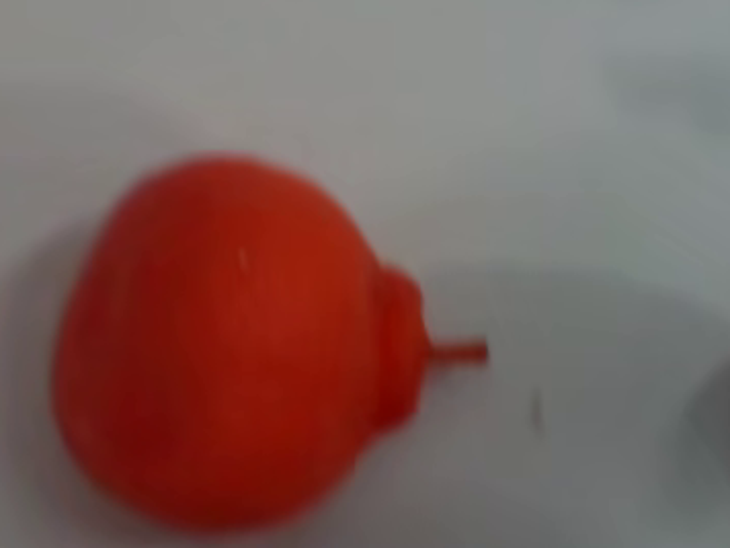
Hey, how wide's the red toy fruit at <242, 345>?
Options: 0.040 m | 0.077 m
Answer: 0.077 m
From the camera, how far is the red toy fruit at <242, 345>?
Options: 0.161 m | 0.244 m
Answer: 0.244 m
